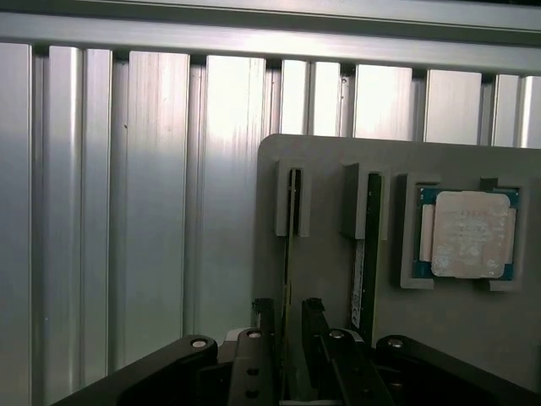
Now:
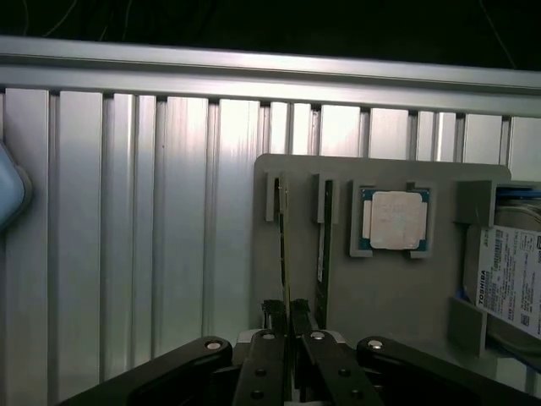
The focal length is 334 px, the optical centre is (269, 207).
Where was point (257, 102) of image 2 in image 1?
[262, 60]
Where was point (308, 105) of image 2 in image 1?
[336, 65]
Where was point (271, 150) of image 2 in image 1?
[283, 130]
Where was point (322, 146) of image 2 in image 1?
[356, 124]
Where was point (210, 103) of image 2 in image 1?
[194, 62]
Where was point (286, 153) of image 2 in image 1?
[305, 133]
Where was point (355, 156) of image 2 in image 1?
[405, 140]
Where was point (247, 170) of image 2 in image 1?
[247, 158]
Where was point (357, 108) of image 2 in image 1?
[409, 70]
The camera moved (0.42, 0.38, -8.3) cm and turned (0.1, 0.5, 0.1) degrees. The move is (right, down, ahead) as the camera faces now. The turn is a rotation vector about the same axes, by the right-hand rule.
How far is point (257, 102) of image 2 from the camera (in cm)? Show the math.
In image 1: (262, 60)
Lens distortion: small
Corrected for the turn = (262, 60) rotated by (-0.1, -0.5, -0.1) degrees = (259, 61)
Parallax in y = 61 - 102 = -41 px
Pixels from centre = 61 - 207 = -146 px
Depth = (focal length × move down - pixels from centre × move ahead) / parallax = (334 × 0.38 - (-146) × (-8.3)) / (-41) = (126.92 - 1211.8) / (-41) = -1084.88 / (-41) = 26.5 cm
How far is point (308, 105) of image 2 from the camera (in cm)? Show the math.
In image 1: (336, 65)
Lens distortion: small
Corrected for the turn = (336, 65) rotated by (-0.1, -0.5, -0.1) degrees = (333, 66)
Parallax in y = 66 - 105 = -39 px
Pixels from centre = 66 - 207 = -141 px
Depth = (focal length × move down - pixels from centre × move ahead) / parallax = (334 × 0.38 - (-141) × (-8.3)) / (-39) = (126.92 - 1170.3) / (-39) = -1043.38 / (-39) = 26.8 cm
